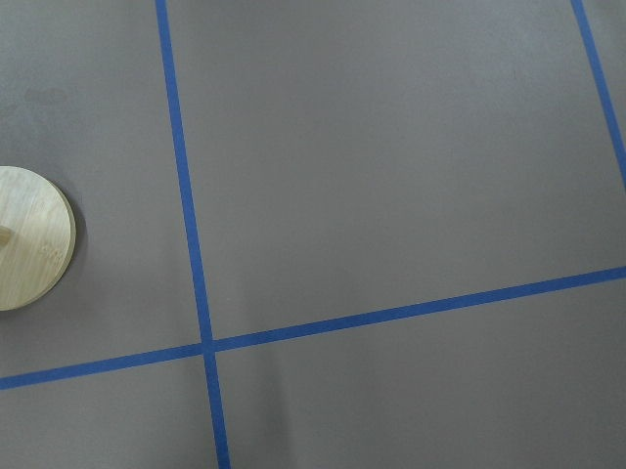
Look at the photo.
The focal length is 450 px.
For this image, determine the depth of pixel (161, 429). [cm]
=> Around 38.6 cm
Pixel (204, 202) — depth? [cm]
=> Around 41.1 cm
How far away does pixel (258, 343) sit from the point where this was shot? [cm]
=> Around 39.5 cm
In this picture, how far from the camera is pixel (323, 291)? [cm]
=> Around 40.0 cm
